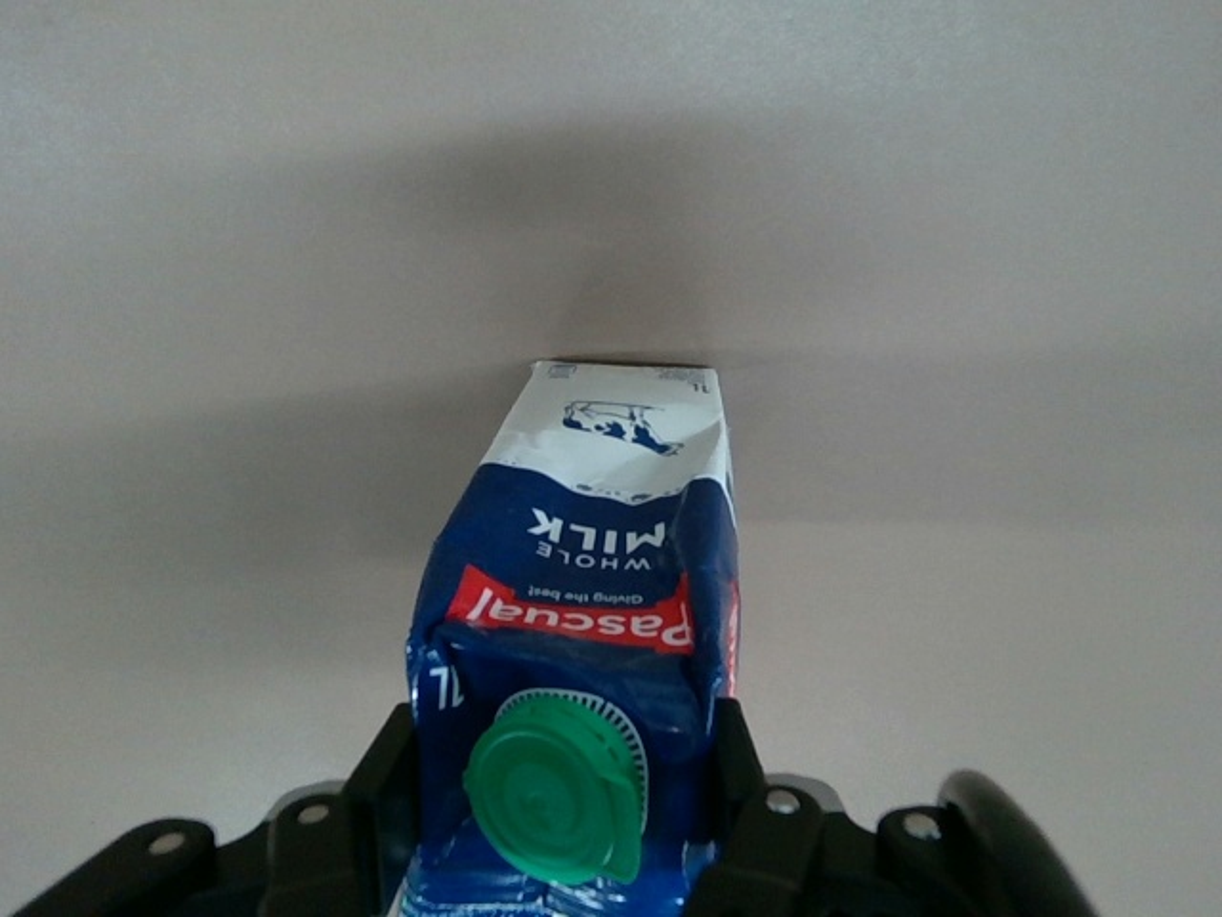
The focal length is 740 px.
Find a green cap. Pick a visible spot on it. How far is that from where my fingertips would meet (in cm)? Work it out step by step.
Where the fingertips would meet: pixel (567, 730), depth ≈ 16.4 cm
Green cap: pixel (554, 782), depth ≈ 11.9 cm
Ahead = object depth - fingertip depth = 11.9 - 16.4 = -4.5 cm
Right of the fingertips ≈ 0.1 cm
Down from the fingertips ≈ -0.8 cm
Straight-line distance = √(ahead² + right² + down²) = √((-4.5)² + 0.1² + (-0.8)²) = 4.6 cm
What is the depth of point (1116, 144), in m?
0.259
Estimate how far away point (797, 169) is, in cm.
27.1
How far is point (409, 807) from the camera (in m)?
0.138
